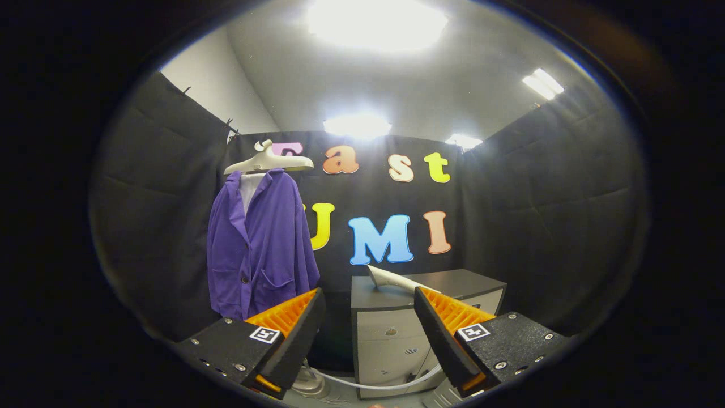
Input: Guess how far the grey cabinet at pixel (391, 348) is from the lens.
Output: 41.2 cm
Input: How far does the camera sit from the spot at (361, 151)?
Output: 117.5 cm
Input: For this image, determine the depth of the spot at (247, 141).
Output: 108.0 cm
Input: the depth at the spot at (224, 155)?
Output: 99.0 cm
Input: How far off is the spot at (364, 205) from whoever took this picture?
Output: 106.8 cm
